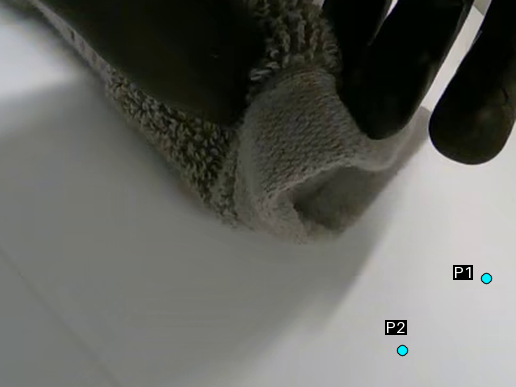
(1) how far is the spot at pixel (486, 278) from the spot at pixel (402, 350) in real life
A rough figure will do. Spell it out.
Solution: seventy-five millimetres
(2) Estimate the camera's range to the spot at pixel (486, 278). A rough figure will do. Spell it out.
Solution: two hundred twenty-nine millimetres
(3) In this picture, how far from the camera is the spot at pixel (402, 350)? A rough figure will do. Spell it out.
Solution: one hundred seventy-nine millimetres
